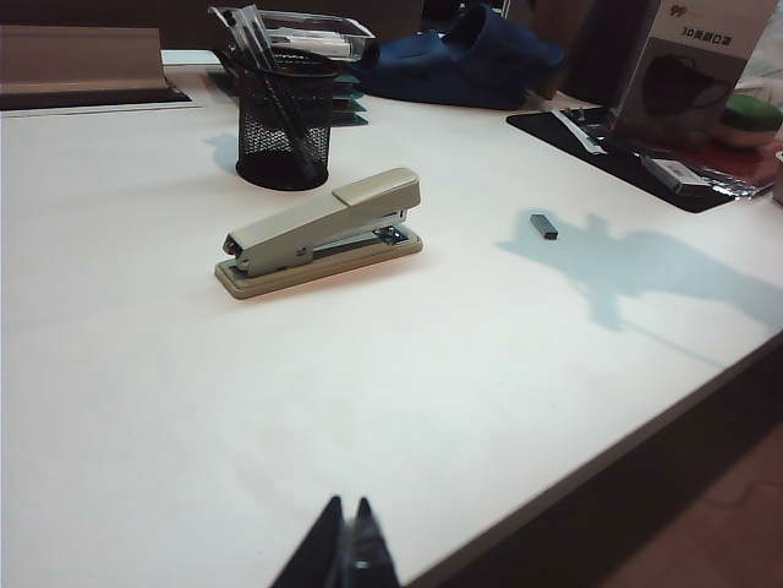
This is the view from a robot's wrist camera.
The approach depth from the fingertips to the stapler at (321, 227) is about 28.5 cm.
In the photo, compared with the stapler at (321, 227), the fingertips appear lower.
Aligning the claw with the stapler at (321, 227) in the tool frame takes 4.8 cm left and 6.2 cm down.
